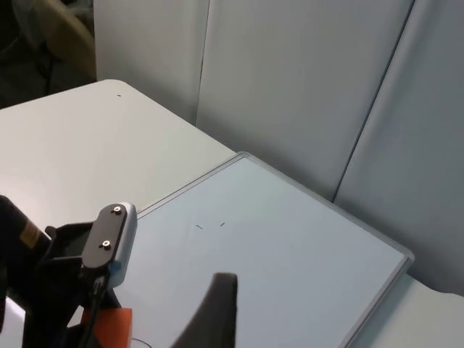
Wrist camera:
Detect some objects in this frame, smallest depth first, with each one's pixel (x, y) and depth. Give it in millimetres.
whiteboard: [309, 274], 700 mm
gray partition panel: [404, 177], 752 mm
gray partition panel: [293, 85], 828 mm
gray partition panel: [156, 47], 1049 mm
beige chair: [67, 38], 1836 mm

